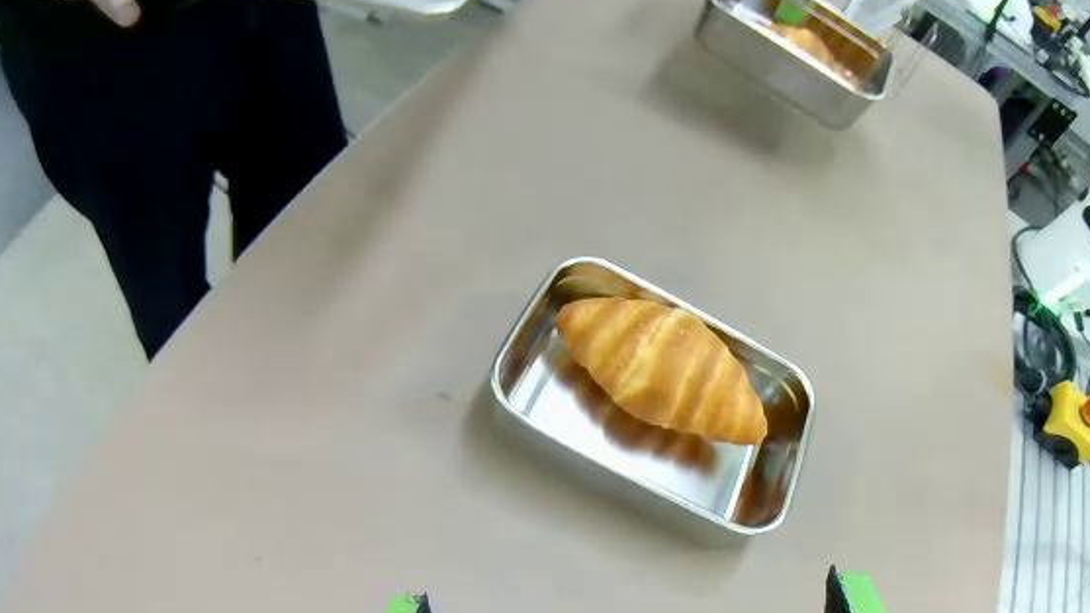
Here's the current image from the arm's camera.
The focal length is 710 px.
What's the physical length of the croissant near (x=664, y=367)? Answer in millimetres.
120 mm, roughly.
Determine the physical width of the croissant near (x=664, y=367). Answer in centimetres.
I'd put it at 7.2 cm.
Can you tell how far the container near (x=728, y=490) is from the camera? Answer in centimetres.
Its depth is about 45.2 cm.
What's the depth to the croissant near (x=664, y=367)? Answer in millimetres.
420 mm, roughly.
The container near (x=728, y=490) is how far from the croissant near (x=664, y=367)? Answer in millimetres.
About 95 mm apart.
